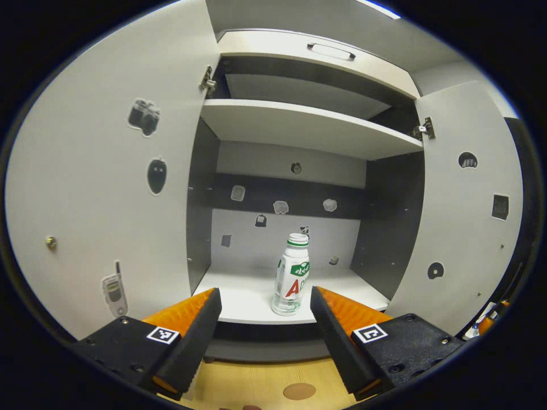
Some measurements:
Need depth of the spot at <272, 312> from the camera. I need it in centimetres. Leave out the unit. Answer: 33.8
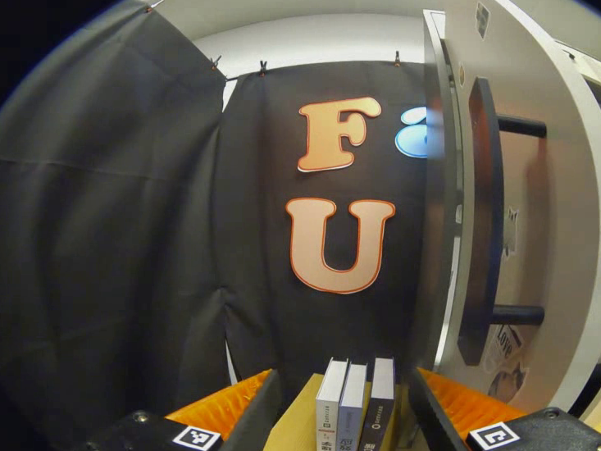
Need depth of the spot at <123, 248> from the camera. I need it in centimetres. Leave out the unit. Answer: 54.8
